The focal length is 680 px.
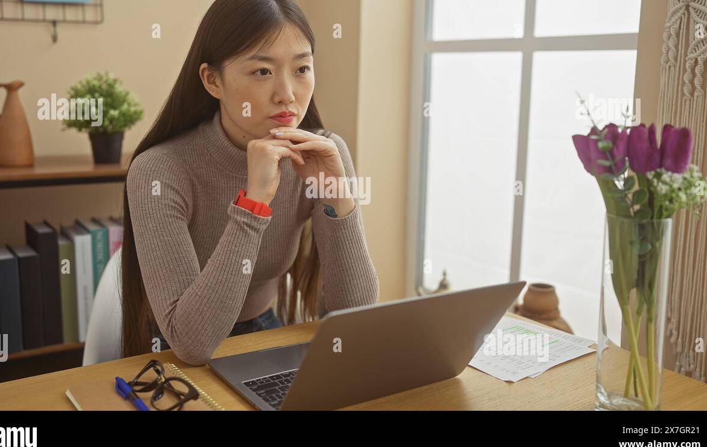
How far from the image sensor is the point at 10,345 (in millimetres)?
2020

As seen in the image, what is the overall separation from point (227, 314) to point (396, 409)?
349 mm

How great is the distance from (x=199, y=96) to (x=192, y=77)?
55 mm

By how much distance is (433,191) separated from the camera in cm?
265

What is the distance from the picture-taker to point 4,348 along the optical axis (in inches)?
78.8

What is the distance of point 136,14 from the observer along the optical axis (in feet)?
7.91

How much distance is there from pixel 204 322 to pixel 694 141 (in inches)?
44.4

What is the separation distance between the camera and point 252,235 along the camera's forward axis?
45.9 inches

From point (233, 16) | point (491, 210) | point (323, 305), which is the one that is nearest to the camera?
point (233, 16)

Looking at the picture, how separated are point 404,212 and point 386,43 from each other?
0.66 meters

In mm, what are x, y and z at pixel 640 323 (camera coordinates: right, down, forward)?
(358, 125, 857)

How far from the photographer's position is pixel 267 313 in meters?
1.62

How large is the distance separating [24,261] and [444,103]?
60.4 inches

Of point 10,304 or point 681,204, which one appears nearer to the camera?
point 681,204

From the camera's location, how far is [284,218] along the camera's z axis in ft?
4.84

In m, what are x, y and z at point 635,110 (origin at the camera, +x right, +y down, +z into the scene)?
(0.70, -0.28, 1.71)

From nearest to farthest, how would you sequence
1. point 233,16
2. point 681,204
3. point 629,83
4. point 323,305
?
point 681,204
point 233,16
point 323,305
point 629,83

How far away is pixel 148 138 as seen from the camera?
138 cm

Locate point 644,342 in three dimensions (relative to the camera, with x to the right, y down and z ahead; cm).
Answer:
(36, 15, 85)

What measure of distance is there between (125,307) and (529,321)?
79cm

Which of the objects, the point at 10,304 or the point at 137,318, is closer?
the point at 137,318

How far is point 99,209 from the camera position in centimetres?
242

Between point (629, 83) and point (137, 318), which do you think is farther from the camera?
point (629, 83)
